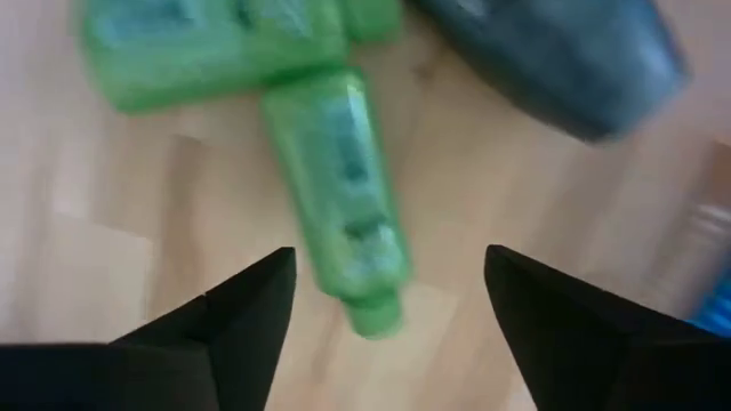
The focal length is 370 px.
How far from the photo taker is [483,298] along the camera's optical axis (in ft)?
0.54

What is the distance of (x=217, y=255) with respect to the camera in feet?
0.51

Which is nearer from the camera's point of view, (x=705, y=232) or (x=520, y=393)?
(x=705, y=232)

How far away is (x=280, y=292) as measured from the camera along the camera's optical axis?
0.297ft

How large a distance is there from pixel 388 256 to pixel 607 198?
0.10 metres

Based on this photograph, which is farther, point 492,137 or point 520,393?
point 520,393

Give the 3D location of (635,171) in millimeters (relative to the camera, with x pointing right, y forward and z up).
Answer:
(109, 148, 13)

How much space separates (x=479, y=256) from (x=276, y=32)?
115mm

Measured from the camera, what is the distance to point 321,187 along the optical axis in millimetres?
120

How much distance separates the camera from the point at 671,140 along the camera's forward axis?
0.14 meters

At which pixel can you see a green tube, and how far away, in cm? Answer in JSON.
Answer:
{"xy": [342, 195], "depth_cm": 12.1}

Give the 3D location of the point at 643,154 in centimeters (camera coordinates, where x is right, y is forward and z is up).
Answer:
(11.1, 14.6, 1.9)

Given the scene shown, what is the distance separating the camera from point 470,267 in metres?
0.16

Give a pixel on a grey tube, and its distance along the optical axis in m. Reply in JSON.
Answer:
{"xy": [559, 57], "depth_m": 0.101}

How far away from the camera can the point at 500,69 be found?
0.11 metres

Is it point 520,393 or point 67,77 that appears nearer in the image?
point 67,77

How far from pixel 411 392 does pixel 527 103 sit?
13.8 cm

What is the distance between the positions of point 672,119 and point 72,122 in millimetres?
230

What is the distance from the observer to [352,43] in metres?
0.12
